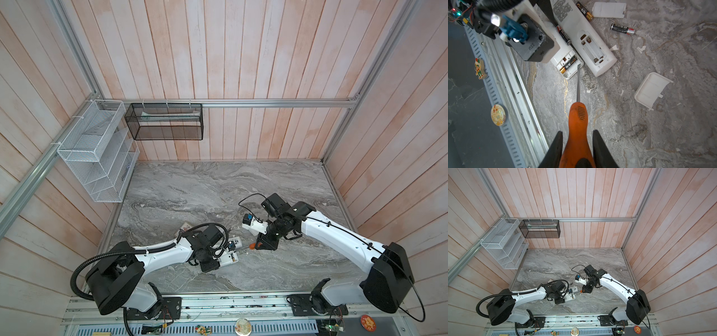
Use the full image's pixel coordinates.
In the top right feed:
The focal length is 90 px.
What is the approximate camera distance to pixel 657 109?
0.559ft

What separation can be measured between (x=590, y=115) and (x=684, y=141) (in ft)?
0.537

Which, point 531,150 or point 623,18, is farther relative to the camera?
point 531,150

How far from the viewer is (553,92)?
0.735 ft

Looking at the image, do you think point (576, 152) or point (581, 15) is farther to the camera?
point (581, 15)

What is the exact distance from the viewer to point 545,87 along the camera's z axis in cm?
22.9

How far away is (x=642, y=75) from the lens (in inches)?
6.84

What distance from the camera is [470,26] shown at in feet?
0.894

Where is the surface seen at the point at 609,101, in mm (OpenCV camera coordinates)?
(67, 35, 192)

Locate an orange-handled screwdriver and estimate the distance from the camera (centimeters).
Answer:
[577,119], 9.6 centimeters

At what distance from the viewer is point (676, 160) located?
6.58 inches

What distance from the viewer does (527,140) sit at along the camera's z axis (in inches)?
9.99

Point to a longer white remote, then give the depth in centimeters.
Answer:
(579, 29), 18.0 centimeters

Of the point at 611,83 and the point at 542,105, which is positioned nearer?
the point at 611,83

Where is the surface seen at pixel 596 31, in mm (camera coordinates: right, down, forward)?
(41, -98, 191)

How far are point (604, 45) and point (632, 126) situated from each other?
15.5 cm

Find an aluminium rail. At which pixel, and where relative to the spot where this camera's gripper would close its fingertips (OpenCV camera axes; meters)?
(513, 87), offset (-0.170, -0.039, 0.162)

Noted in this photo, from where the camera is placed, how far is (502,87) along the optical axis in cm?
26.2

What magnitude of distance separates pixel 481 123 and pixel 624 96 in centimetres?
41.9

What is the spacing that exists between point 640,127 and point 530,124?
0.258 metres
